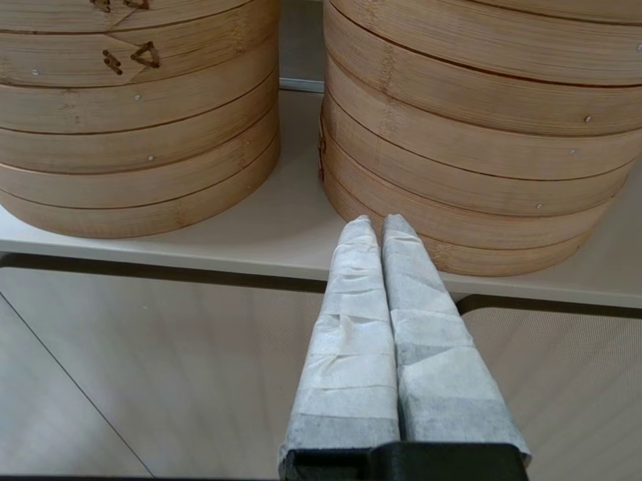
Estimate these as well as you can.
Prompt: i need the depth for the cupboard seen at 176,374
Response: Roughly 47.4 cm.

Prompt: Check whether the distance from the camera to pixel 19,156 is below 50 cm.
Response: Yes.

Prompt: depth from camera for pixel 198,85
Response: Roughly 29.3 cm.

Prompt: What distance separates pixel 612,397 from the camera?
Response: Roughly 42.6 cm.

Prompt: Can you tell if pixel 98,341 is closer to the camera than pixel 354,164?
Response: No.

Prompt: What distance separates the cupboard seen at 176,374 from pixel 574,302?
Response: Roughly 39.4 cm.

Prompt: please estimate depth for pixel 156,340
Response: Roughly 42.3 cm.

